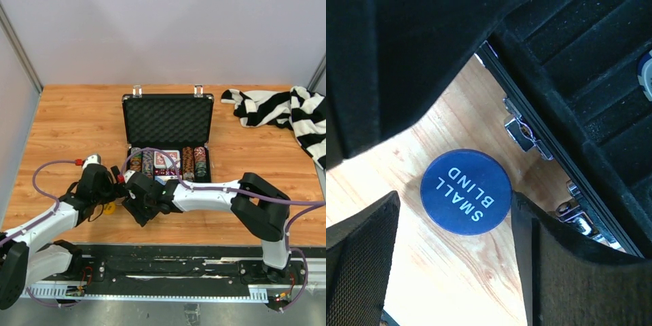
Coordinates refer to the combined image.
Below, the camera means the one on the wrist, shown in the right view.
Judging by the image, how wide do you think the blue SMALL BLIND button at (465, 190) is?
Answer: 1.9 inches
Which sits in front relative to the camera, the case latch at (521, 130) or the blue SMALL BLIND button at (465, 190)?
Answer: the case latch
